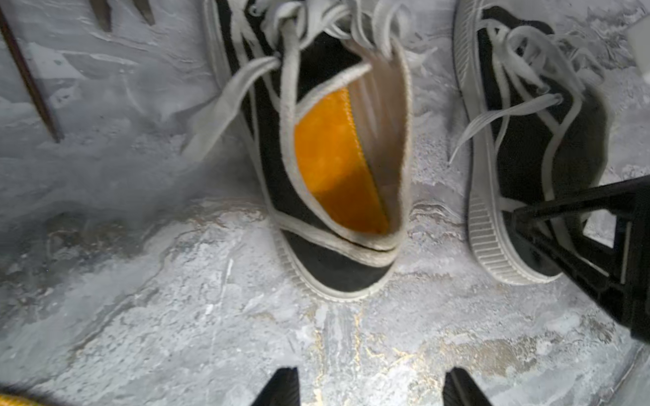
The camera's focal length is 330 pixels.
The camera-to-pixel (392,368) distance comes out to 232 mm.
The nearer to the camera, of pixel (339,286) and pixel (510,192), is pixel (339,286).
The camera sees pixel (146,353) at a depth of 209 mm.
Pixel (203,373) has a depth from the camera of 212 mm.
